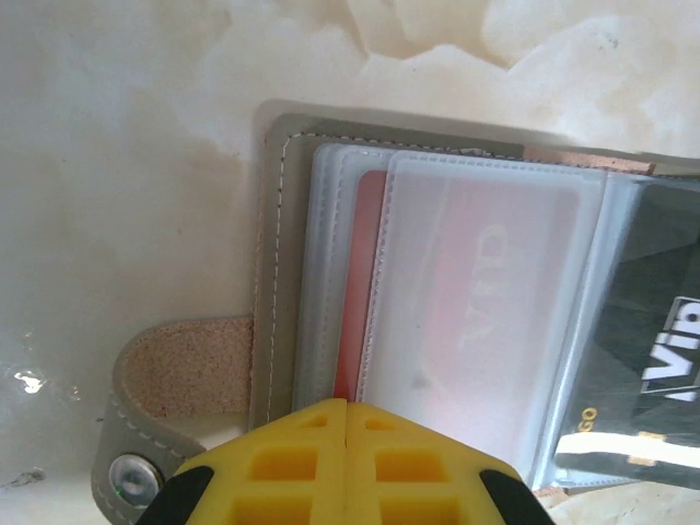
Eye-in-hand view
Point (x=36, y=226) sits 8 cm from the camera.
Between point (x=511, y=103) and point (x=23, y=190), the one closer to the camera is point (x=23, y=190).
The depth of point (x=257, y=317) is 9 cm.
